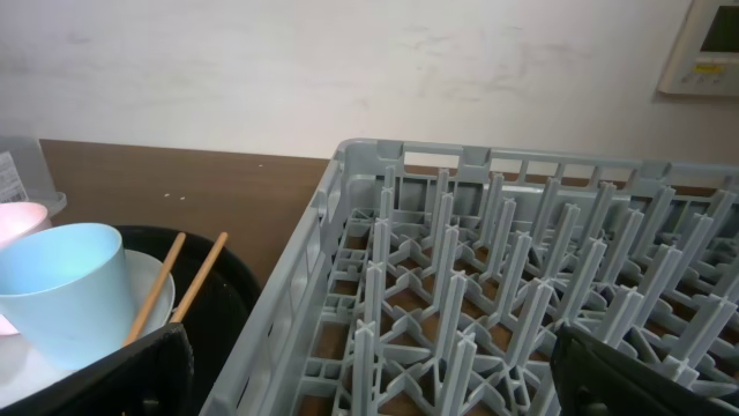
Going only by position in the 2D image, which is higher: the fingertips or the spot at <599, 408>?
the fingertips
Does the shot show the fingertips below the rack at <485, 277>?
yes
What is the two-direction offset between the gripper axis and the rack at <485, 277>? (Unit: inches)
4.5 inches right, 5.5 inches down
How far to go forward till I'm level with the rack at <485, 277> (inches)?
9.0 inches
